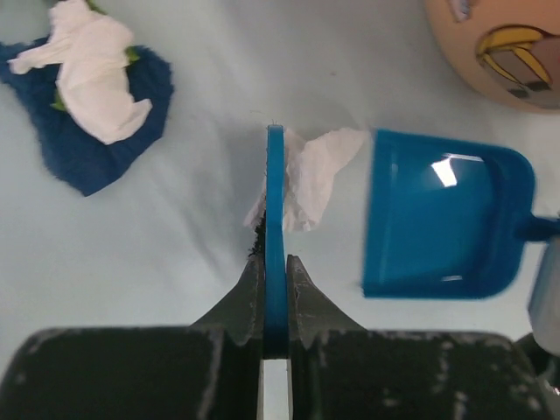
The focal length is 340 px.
What's the depth of point [488, 186] in this frame?
about 26.0 cm
Tell me by how much point [454, 107] is farther from the camera than point [59, 346].
about 21.7 cm
What's the distance from my viewpoint to point [404, 283]?
about 27.4 cm
Measure how far point [404, 283] and point [488, 186] are from each other.
about 9.9 cm
Estimate how far from the lens point [446, 129] is.
about 25.8 cm
Work out how far point [494, 297] is from the camera's viewpoint.
about 27.6 cm
What's the distance from my viewpoint to point [377, 314]?
about 27.7 cm
